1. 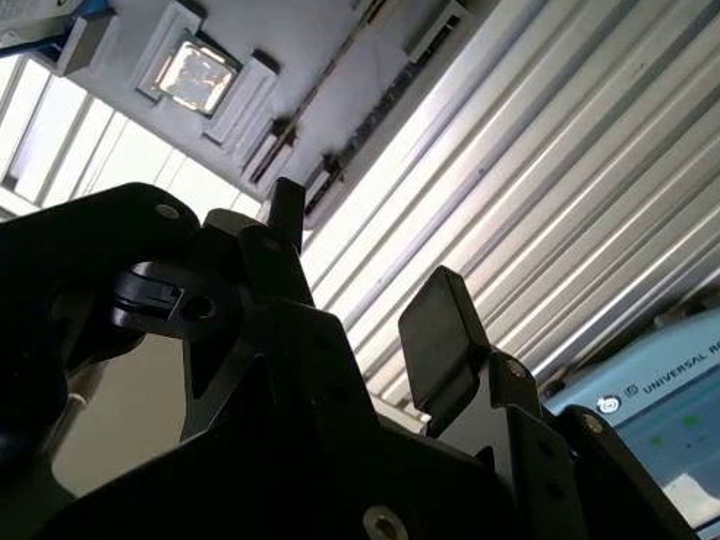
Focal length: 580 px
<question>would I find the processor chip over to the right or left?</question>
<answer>left</answer>
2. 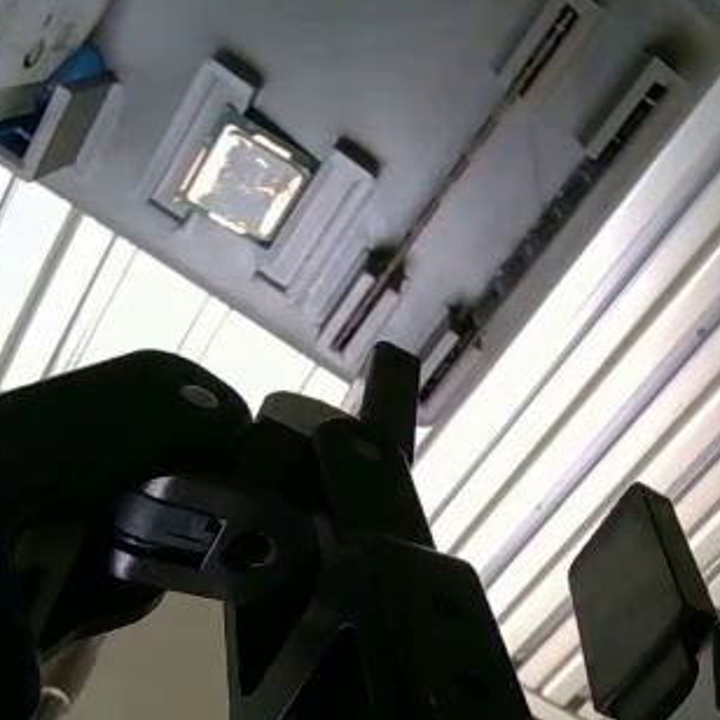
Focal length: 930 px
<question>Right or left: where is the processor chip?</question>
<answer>left</answer>
